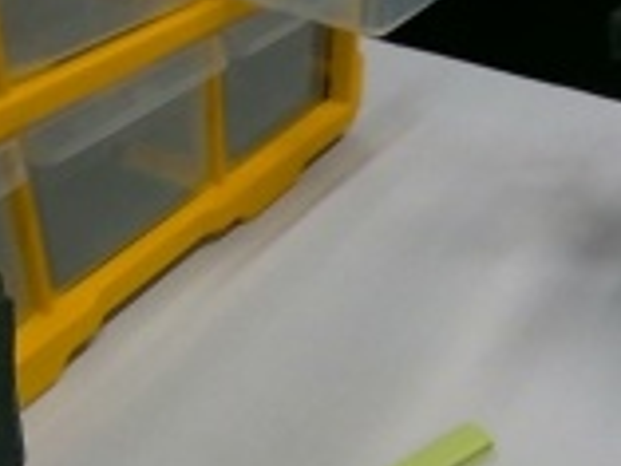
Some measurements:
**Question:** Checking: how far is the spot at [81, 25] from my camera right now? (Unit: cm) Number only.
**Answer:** 33.1

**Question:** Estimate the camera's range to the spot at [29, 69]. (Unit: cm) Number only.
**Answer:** 31.3

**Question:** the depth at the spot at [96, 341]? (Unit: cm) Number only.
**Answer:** 37.8

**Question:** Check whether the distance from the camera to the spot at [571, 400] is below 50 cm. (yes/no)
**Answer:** yes

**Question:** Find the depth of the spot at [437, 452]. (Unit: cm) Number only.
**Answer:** 31.5

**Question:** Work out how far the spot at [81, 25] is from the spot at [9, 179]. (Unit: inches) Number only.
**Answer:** 2.6

